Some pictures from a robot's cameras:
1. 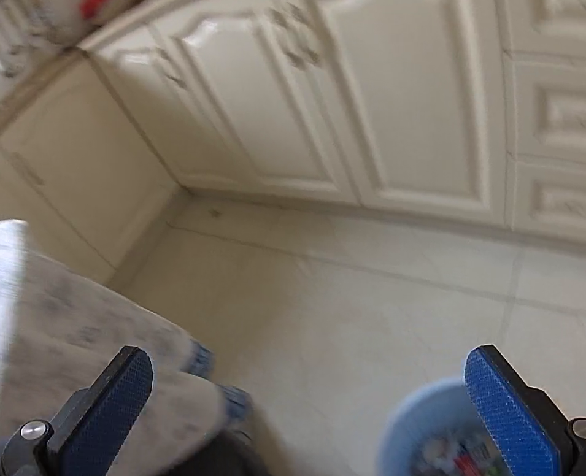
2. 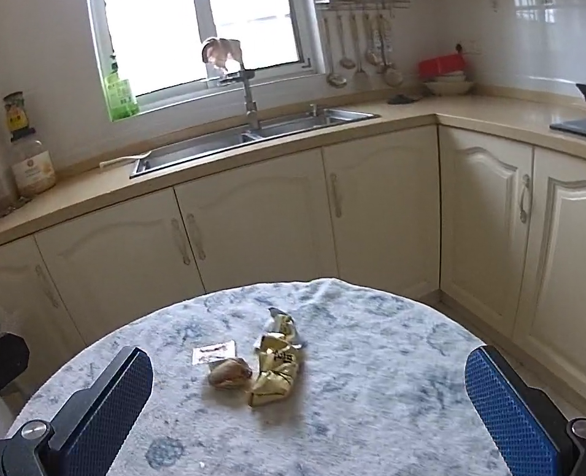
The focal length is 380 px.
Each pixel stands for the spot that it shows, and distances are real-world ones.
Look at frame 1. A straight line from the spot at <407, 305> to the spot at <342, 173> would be 14.9 in long.
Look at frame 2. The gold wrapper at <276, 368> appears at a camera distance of 14.1 in.
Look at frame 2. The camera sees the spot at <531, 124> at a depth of 33.9 in.
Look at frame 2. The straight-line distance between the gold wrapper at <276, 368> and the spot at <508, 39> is 65.1 in.
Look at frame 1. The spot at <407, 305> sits 34.9 in from the camera.
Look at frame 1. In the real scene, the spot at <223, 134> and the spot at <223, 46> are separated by 12.6 in, point to point.
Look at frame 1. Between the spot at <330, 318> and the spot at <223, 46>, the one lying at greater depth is the spot at <330, 318>.
